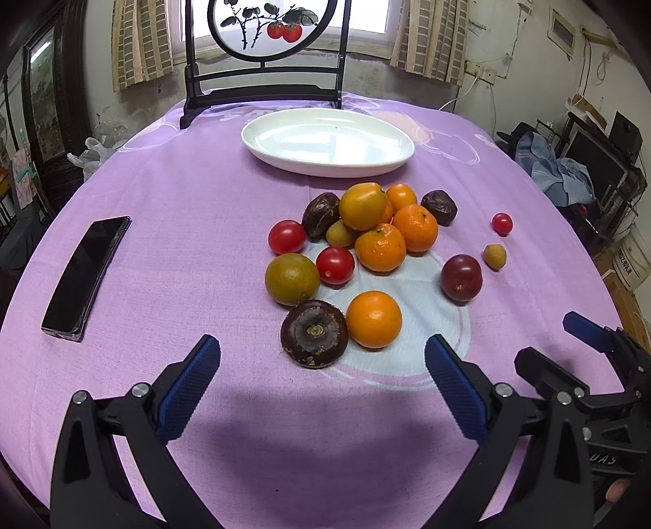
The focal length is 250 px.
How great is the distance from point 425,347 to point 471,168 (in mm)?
401

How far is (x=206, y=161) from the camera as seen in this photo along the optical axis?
0.312 metres

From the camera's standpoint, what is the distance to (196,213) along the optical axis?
24.2 centimetres

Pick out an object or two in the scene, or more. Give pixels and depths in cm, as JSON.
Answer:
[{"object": "mangosteen", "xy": [314, 334], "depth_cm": 15.0}, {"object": "counter", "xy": [171, 228], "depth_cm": 22.7}, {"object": "empty plate", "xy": [326, 140], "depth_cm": 36.3}, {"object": "fruits", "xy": [366, 236], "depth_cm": 20.0}]

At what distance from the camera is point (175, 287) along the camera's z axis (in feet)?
0.608

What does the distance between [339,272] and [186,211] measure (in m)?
0.185

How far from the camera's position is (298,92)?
46.0cm

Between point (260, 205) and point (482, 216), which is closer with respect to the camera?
point (260, 205)

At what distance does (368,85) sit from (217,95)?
2.644ft

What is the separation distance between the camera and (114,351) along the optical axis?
142 mm

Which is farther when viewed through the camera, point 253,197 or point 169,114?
point 169,114

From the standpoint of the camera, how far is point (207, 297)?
0.183 meters

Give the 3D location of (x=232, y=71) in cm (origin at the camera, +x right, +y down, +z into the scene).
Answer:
(-19.6, -43.4, 40.1)

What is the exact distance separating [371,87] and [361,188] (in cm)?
110.6

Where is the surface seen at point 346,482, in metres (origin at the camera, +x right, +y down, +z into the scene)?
(0.015, 0.129, 0.109)

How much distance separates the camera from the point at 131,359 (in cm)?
14.1

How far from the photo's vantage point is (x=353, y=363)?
0.159 metres

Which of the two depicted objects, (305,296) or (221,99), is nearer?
(305,296)
